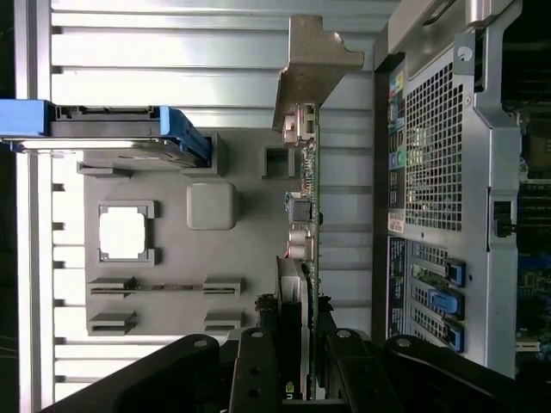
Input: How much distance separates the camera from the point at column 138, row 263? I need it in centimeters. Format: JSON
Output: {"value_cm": 33.0}
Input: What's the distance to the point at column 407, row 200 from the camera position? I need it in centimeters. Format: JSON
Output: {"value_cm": 29.1}
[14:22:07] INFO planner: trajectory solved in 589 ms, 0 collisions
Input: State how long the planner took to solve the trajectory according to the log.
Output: 589 ms
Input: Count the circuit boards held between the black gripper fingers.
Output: One
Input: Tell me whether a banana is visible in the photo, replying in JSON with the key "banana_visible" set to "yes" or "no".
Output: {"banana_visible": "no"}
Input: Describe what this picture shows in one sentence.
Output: A black gripper holds a circuit board with a metal bracket above a grey fixture on a slatted metal surface, with a blue-ended drive-like part on the left and an open metal computer case on the right.
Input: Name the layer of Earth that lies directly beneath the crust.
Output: The mantle
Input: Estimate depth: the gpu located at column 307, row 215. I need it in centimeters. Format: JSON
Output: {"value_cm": 14.8}
